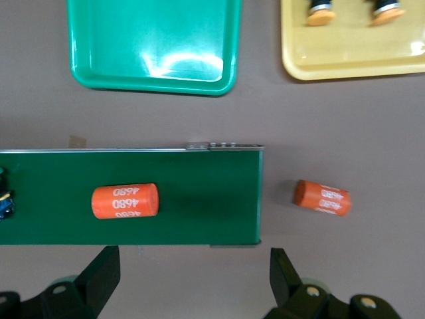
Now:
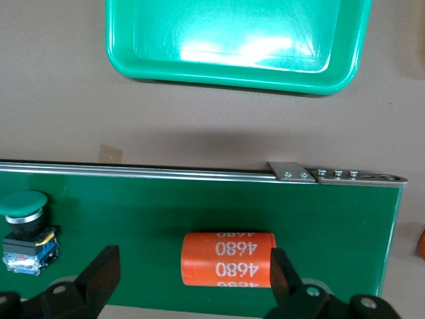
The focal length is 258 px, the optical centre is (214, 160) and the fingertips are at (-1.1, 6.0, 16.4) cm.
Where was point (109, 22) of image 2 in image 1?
[72, 49]
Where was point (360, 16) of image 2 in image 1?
[233, 46]
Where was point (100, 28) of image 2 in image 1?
[66, 53]
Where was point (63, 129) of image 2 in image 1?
[41, 125]
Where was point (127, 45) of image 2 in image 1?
[85, 65]
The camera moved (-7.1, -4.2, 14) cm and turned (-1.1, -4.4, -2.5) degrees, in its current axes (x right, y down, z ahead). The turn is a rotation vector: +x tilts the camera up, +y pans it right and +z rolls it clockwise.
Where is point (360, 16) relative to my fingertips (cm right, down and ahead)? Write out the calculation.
In image 1: (233, 46)
Lens distortion: small
Without the rotation = (233, 46) rotated by (1.1, 4.4, 2.5) degrees = (259, 40)
Disparity in x = 259 - 360 = -101 px
Pixels from centre = 259 - 214 = 45 px
Depth = (focal length × move right - pixels from centre × move ahead) / disparity = (258 × (-7.1) - 45 × 14) / (-101) = (-1831.8 - 630) / (-101) = -2461.8 / (-101) = 24.4 cm
Right of the camera ≈ 14.1 cm
Down from the camera ≈ -13.8 cm
From the fingertips = (right, down, depth) - fingertips = (14.1, -13.8, 24.4) - (-1.1, 6.0, 16.4) = (15.2, -19.8, 8.0) cm
Between the fingers? no
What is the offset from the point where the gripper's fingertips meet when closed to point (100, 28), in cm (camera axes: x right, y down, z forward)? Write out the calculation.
In image 1: (66, 53)
Lens distortion: small
Without the rotation = (66, 53) rotated by (1.1, 4.4, 2.5) degrees = (95, 46)
Disparity in y = 46 - 28 = 18 px
Pixels from centre = 46 - 160 = -114 px
Depth = (focal length × move down - pixels from centre × move ahead) / disparity = (258 × (-4.2) - (-114) × 14) / 18 = (-1083.6 - (-1596)) / 18 = 512.4 / 18 = 28.5 cm
Right of the camera ≈ -12.7 cm
Down from the camera ≈ -14.8 cm
From the fingertips = (right, down, depth) - fingertips = (-12.7, -14.8, 28.5) - (-1.1, 6.0, 16.4) = (-11.6, -20.8, 12.1) cm
Between the fingers? no
